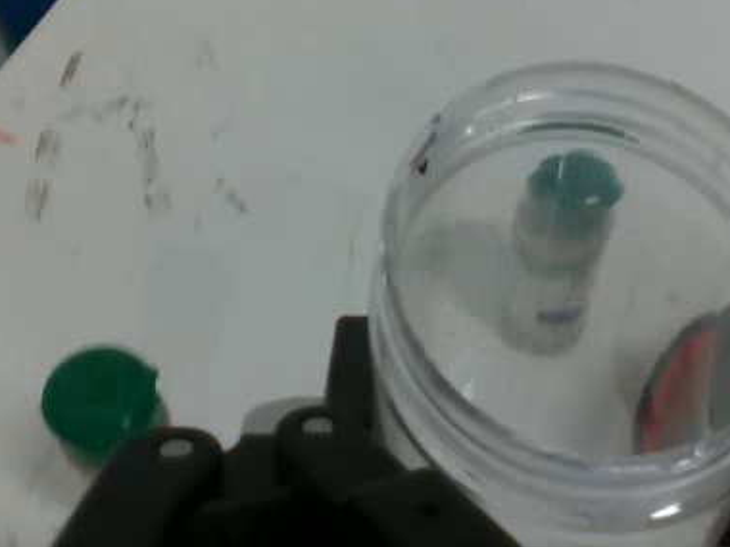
nearer the camera, the spot at 241,478 or the spot at 160,196	the spot at 241,478
the spot at 233,62 camera range	23.0 inches
the spot at 310,206 z distance from camera	21.1 inches
the spot at 321,269 camera range	20.4 inches
Distance (the spot at 160,196, the spot at 183,175)	0.6 inches
